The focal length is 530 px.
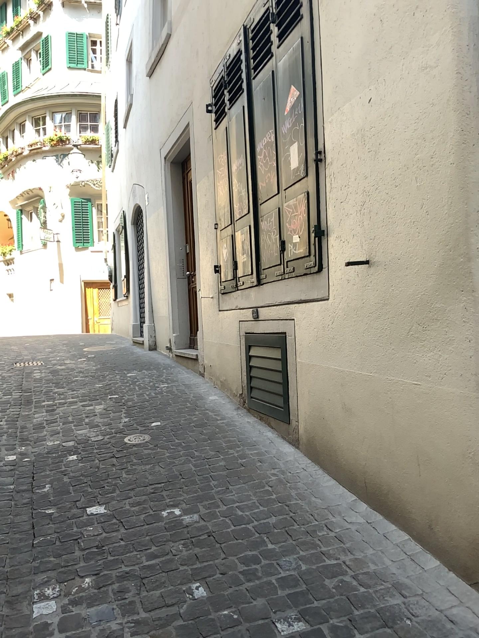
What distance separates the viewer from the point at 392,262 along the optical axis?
2.43 meters

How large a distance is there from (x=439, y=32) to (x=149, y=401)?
3.73m

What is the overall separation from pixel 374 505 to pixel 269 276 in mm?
1781

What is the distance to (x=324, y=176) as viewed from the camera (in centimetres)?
301

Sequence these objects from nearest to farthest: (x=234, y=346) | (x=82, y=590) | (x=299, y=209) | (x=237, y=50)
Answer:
(x=82, y=590) < (x=299, y=209) < (x=237, y=50) < (x=234, y=346)

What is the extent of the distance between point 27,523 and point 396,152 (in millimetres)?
2503

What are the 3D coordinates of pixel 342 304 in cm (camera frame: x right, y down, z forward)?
(55, -7, 290)

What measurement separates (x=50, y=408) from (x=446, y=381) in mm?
3609

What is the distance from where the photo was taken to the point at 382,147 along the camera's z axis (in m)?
2.44

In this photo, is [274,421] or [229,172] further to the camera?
[229,172]

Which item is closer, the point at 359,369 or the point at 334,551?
the point at 334,551

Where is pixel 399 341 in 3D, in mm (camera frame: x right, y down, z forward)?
(723, 111, 2426)

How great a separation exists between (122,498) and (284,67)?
285 centimetres

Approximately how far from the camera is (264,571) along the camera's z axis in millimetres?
2215

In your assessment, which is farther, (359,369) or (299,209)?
(299,209)

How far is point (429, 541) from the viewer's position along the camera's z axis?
7.54 ft

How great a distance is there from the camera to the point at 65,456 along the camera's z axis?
358 centimetres

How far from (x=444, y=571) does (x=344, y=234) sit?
5.38 feet

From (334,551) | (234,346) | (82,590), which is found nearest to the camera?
(82,590)

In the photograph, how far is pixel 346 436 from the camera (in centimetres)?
292

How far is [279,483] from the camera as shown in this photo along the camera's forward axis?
9.96 ft

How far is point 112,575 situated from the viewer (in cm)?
223

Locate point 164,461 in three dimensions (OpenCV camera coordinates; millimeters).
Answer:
(-489, 929, 3436)
